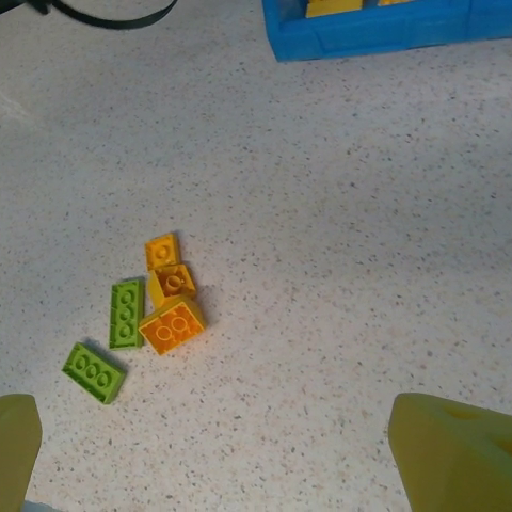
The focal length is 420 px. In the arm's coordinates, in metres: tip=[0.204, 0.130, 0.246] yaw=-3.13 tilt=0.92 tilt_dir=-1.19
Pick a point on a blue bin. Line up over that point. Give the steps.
Blue bin: at (417, 24)
Spot straight below the gripper: (358, 419)
Offset right in the picture ≈ 0.087 m
Offset up in the picture ≈ 0.279 m
Picture right, in the arm's axes = (cos(yaw), sin(yaw)) = (cos(-3.13), sin(-3.13)) = (-1.000, -0.012)
Picture up, in the arm's axes = (-sin(yaw), cos(yaw)) = (0.012, -1.000)
Move = offset right × picture right + offset up × picture up = 0.087 × (-1.000, -0.012) + 0.279 × (0.012, -1.000) = (-0.084, -0.280) m
Goal = tip + move = (0.204, 0.130) + (-0.084, -0.280) = (0.120, -0.150) m
Distance to move = √((-0.084)² + (-0.280)²) = 0.292 m
Lined up before the move (within 0.02 m)? 0.292 ≥ 0.02, so no
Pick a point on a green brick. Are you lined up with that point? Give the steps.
Green brick: at (95, 373)
Spot straight below the gripper: (358, 419)
Offset right in the picture ≈ -0.226 m
Offset up in the picture ≈ 0.041 m
Picture right, in the arm's axes = (cos(yaw), sin(yaw)) = (cos(-3.13), sin(-3.13)) = (-1.000, -0.012)
Picture up, in the arm's axes = (-sin(yaw), cos(yaw)) = (0.012, -1.000)
Move = offset right × picture right + offset up × picture up = -0.226 × (-1.000, -0.012) + 0.041 × (0.012, -1.000) = (0.226, -0.038) m
Goal = tip + move = (0.204, 0.130) + (0.226, -0.038) = (0.430, 0.092) m
Distance to move = √(0.226² + (-0.038)²) = 0.229 m
Lined up (within 0.02 m)? 0.229 ≥ 0.02, so no
